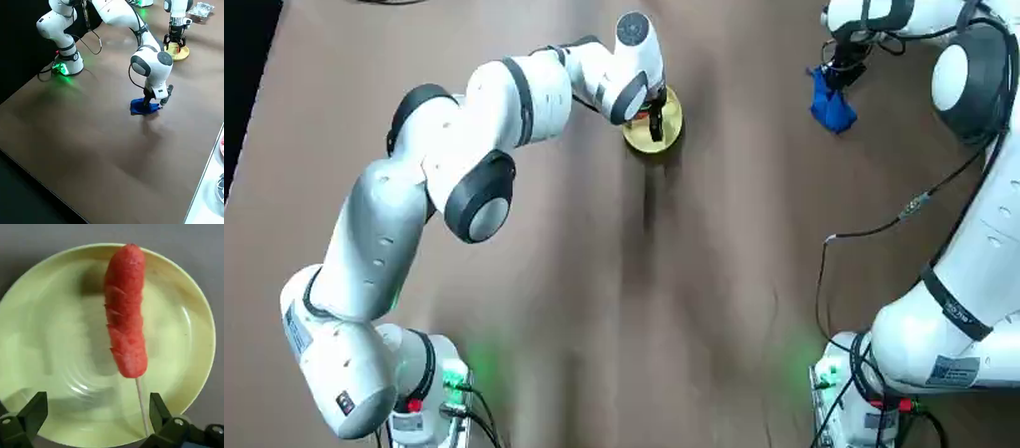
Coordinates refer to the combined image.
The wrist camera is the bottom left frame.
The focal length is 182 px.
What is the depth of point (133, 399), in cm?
18.3
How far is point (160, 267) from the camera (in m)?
0.131
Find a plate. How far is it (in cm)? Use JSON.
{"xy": [28, 331], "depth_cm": 14.5}
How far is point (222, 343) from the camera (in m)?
0.177
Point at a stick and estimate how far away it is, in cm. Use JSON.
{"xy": [141, 403], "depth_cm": 17.5}
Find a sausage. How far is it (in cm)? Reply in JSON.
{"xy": [128, 312], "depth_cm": 12.2}
